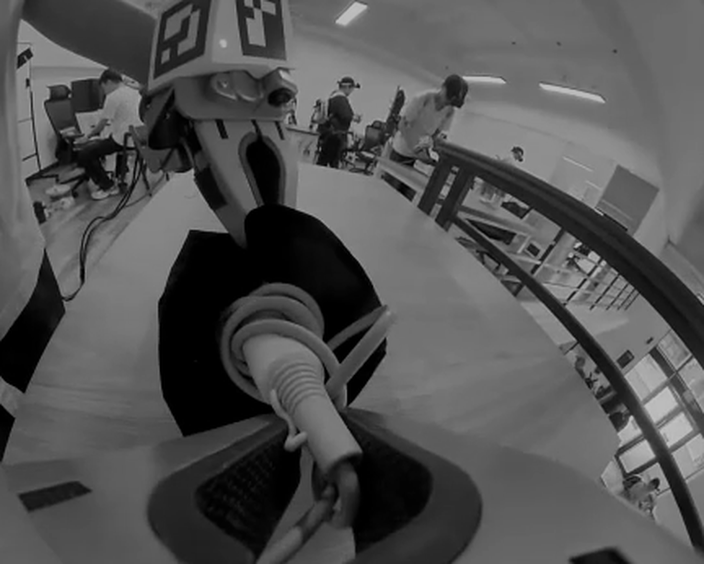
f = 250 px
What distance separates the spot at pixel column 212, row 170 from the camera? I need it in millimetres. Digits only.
138
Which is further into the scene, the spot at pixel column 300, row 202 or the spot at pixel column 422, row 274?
spot at pixel column 300, row 202
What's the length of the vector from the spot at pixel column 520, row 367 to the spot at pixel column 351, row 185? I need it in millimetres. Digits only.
760
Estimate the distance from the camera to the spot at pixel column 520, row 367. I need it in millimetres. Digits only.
350
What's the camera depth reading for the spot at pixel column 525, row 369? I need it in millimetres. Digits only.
350
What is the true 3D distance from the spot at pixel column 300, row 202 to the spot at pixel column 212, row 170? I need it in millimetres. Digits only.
470
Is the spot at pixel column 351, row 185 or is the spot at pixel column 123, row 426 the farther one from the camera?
spot at pixel column 351, row 185
